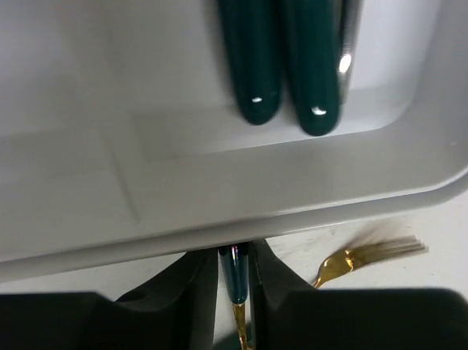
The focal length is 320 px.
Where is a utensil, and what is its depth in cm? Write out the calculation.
Position in the image: (346, 259)
Edge pixels: (318, 272), (415, 238)
Size in pixels = √((415 - 318)² + (272 - 238)²) = 103 px
Actual size ≈ 6.0 cm
Depth = focal length × actual size / size in pixels = 320 × 6.0 / 103 = 18.6 cm
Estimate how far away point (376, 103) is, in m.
0.12
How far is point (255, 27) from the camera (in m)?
0.08
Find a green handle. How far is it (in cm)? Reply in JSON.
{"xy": [246, 16], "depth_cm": 8.1}
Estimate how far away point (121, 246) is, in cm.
9.1
